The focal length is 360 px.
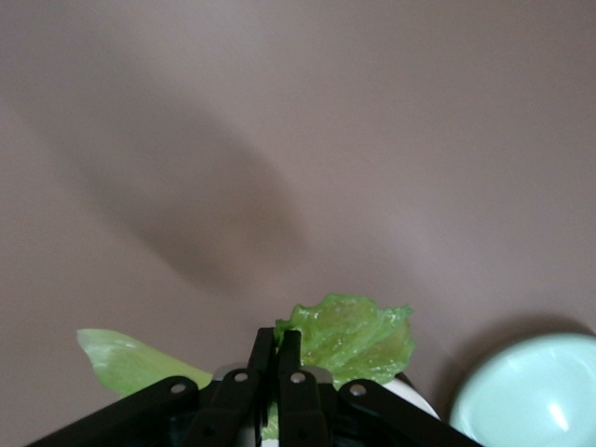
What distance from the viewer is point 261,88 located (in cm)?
29.1

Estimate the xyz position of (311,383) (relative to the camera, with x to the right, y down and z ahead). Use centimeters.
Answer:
(0.3, 5.1, 11.7)

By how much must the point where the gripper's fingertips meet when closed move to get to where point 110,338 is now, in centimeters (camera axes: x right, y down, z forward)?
(-8.4, -0.7, 1.3)

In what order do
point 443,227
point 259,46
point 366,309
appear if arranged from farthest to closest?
point 443,227 → point 259,46 → point 366,309

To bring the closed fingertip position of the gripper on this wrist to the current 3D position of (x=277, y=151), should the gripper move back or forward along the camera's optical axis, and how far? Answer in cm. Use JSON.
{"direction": "forward", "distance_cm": 14.1}

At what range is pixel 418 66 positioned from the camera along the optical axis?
0.960 ft

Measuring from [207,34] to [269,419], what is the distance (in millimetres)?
271

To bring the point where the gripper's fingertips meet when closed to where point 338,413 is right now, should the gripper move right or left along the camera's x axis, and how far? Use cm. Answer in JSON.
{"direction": "right", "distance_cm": 2.2}

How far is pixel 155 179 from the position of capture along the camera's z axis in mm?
306

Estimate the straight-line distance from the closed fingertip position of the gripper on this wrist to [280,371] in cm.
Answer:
3.9

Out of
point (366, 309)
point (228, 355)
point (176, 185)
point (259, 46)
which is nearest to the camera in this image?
point (366, 309)

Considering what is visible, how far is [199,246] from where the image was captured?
1.067 feet

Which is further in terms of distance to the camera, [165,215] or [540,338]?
[540,338]

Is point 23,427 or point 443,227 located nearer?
point 443,227

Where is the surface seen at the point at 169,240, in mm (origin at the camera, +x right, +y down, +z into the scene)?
(-117, 12, 322)

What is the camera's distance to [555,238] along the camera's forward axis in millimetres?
340

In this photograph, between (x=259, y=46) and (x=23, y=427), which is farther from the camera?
(x=23, y=427)

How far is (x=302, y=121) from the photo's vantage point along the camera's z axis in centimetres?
30.0

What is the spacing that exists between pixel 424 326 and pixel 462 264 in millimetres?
72

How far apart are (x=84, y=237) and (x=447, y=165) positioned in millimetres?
327

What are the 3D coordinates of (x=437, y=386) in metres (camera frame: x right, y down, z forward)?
(0.144, 0.168, 0.379)

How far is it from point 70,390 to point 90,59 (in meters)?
0.31

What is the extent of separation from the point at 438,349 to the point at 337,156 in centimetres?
22.3

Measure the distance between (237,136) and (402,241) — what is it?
17.5 centimetres

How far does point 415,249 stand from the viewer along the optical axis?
0.34 m

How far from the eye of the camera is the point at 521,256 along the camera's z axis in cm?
34.3

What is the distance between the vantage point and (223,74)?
0.940 ft
